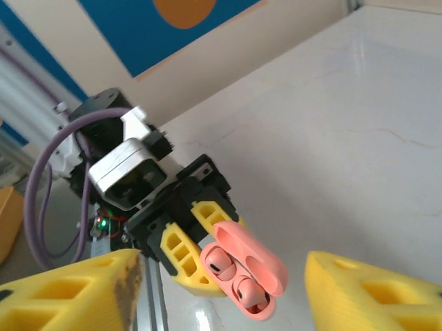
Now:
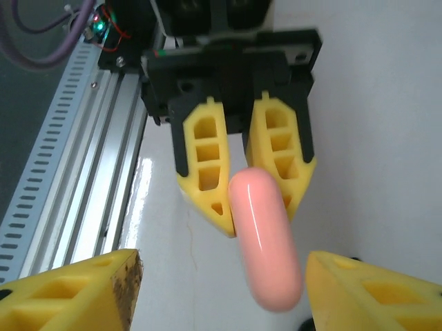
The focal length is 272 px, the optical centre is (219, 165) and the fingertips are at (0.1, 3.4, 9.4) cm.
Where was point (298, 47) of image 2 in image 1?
[200, 169]
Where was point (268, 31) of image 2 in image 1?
[180, 170]
